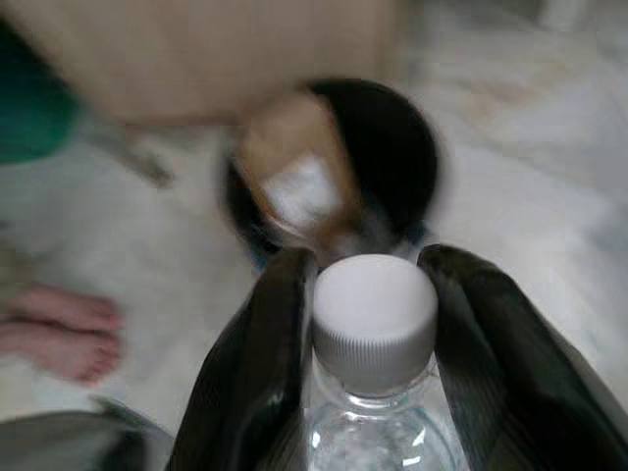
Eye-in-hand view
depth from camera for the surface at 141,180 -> Close to 34 inches.
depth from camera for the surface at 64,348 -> Close to 29 inches.
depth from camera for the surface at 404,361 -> Close to 3 inches.
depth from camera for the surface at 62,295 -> Close to 29 inches.
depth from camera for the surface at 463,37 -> Close to 35 inches.
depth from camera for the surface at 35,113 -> Close to 36 inches.
